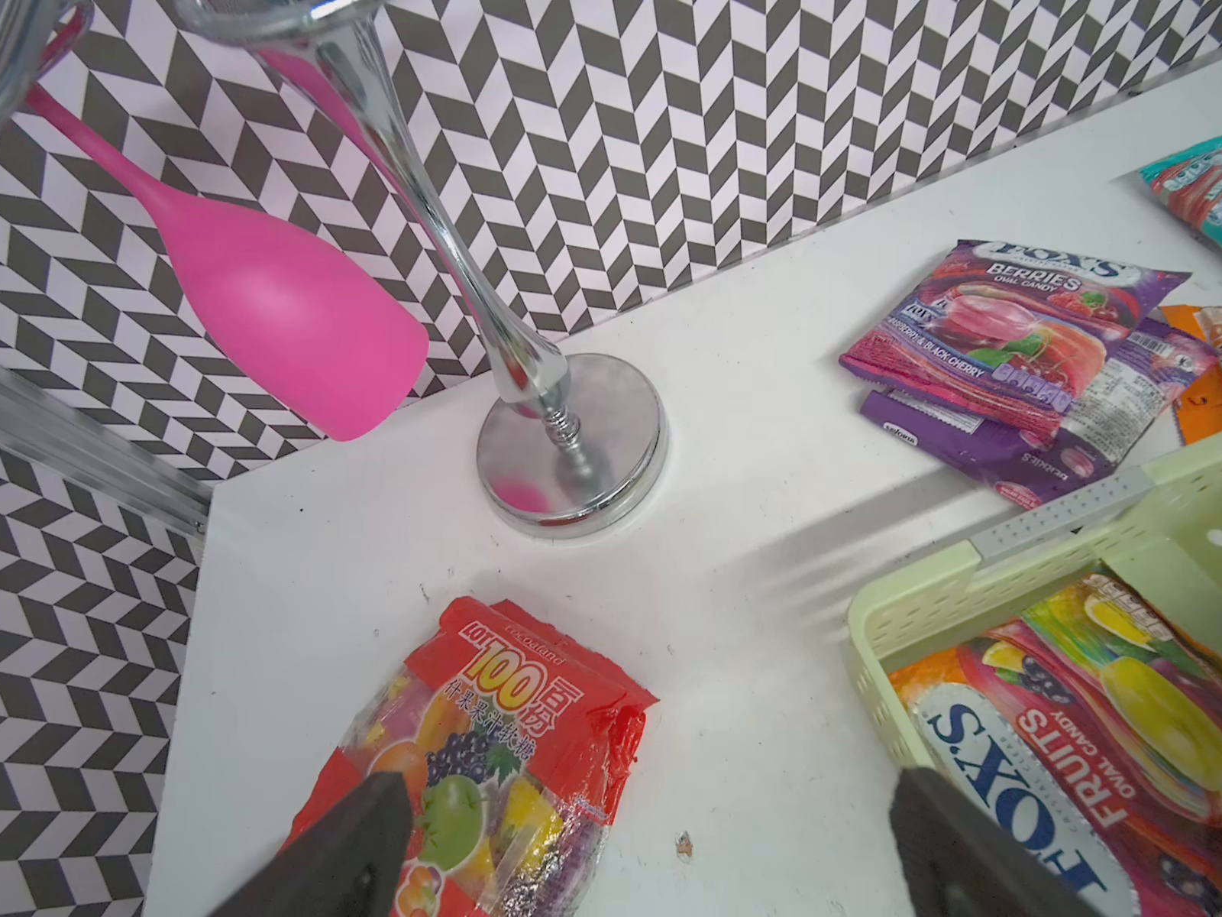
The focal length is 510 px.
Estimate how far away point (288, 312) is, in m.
0.242
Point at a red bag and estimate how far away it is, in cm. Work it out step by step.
Pixel: (507, 730)
Endpoints: (366, 705), (601, 850)
Apparent size = sqrt((601 - 366)^2 + (850 - 705)^2) = 276 px
Actual size: about 15.8 cm
Depth = focal length * actual size / apparent size = 510 * 15.8 / 276 = 29.2 cm
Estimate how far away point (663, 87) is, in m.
0.363
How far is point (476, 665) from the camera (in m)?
0.299
